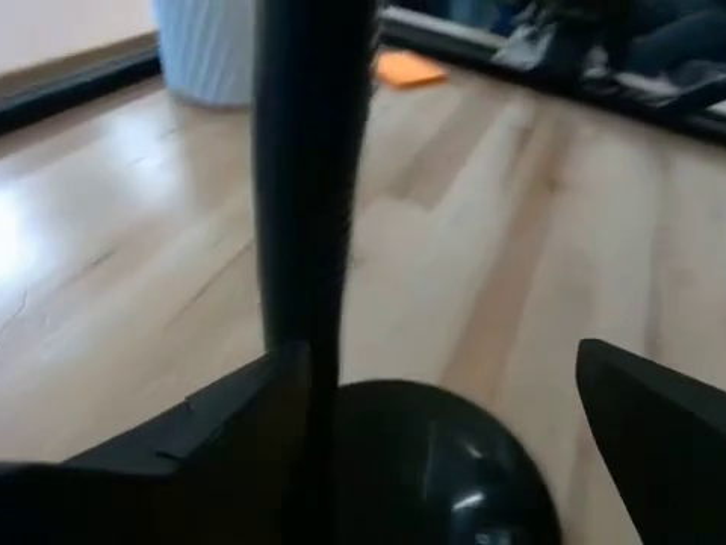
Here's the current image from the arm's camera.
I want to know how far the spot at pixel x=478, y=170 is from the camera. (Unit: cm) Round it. 43 centimetres
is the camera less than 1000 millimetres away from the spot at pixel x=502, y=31 Yes
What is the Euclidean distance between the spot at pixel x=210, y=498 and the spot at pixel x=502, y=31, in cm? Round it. 77 centimetres
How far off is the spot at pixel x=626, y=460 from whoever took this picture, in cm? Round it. 8 centimetres
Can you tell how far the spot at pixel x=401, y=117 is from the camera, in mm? 492 millimetres
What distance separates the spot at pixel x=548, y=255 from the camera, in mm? 351 millimetres
